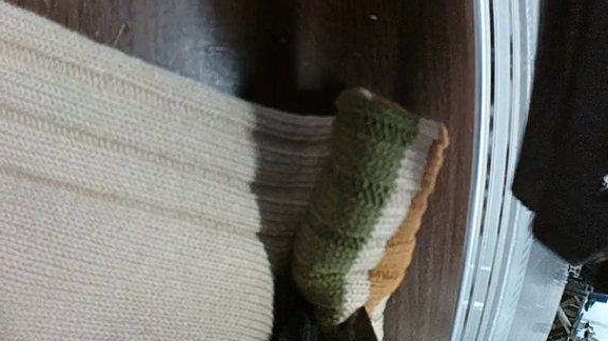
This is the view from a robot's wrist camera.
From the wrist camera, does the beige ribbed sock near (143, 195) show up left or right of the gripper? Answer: left
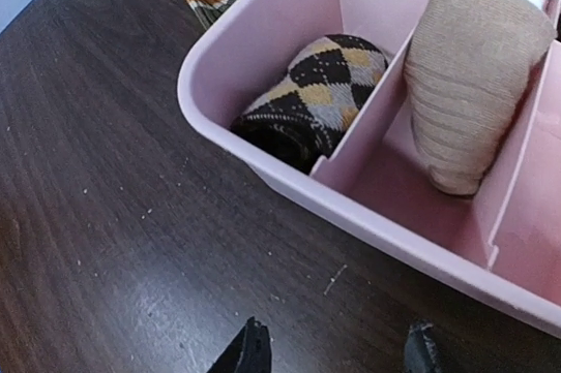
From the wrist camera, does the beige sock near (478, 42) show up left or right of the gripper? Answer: right
